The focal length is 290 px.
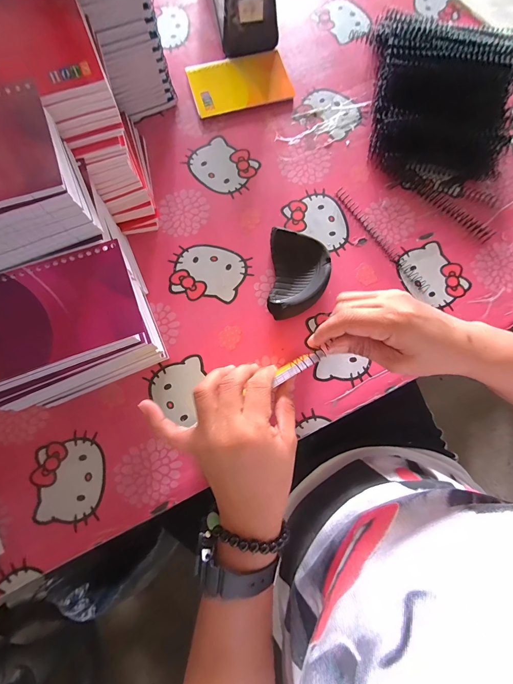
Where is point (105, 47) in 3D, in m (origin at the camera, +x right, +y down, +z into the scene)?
(-0.158, -0.310, 0.306)

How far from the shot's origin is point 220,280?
13.63 inches

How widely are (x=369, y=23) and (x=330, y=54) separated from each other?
75 millimetres

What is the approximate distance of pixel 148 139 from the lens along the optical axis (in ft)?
1.24

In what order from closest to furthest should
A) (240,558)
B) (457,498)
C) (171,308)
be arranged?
1. (240,558)
2. (457,498)
3. (171,308)

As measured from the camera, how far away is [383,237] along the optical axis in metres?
0.35

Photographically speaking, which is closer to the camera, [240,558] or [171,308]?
[240,558]

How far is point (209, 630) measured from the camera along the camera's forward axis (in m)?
0.23

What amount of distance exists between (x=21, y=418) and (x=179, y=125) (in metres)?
0.40

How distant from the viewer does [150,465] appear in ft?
1.01

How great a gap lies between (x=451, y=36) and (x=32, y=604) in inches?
65.50

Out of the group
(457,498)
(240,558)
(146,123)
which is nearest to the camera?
(240,558)

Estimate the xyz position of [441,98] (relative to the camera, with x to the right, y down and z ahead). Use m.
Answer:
(0.222, -0.292, 0.347)

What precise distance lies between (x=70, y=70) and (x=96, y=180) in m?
0.07

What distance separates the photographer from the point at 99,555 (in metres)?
0.78

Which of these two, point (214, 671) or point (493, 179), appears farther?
point (493, 179)

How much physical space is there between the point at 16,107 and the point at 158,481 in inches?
12.58

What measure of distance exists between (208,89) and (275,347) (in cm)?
35.6

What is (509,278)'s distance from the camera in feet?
1.16

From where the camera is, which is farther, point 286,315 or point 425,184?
point 425,184

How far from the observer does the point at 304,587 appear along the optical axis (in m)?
0.27

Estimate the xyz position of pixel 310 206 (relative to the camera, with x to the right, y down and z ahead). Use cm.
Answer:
(6.8, -17.0, 36.6)

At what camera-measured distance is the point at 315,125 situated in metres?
0.39
